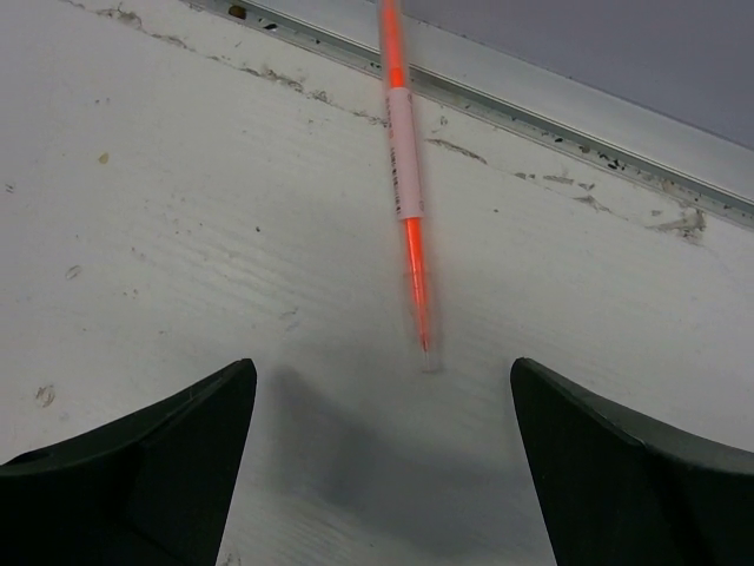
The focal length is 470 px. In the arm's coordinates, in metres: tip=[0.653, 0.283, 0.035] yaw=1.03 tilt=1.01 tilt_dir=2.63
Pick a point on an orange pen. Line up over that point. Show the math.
Orange pen: at (404, 158)
Spot straight below the gripper: (384, 346)
Gap right in the picture ≈ 0.008 m
Gap up in the picture ≈ 0.067 m
Picture right, in the arm's axes = (cos(yaw), sin(yaw)) = (cos(1.03), sin(1.03)) = (0.515, 0.857)
Picture up, in the arm's axes = (-sin(yaw), cos(yaw)) = (-0.857, 0.515)
Move = gap right × picture right + gap up × picture up = 0.008 × (0.515, 0.857) + 0.067 × (-0.857, 0.515) = (-0.053, 0.041) m
Target = tip + move = (0.653, 0.283) + (-0.053, 0.041) = (0.600, 0.324) m
Distance to move = √((-0.053)² + 0.041²) = 0.067 m
Already lined up (within 0.02 m)? 0.067 ≥ 0.02, so no
